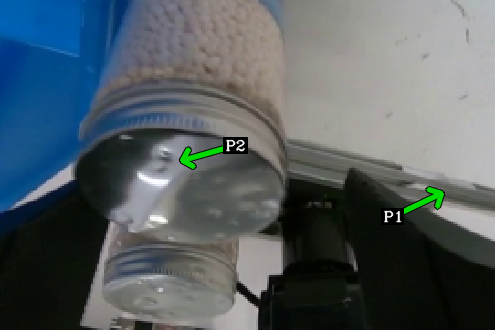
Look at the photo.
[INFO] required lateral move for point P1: Right
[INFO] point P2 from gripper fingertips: 5.0cm
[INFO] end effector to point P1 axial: 12.0cm
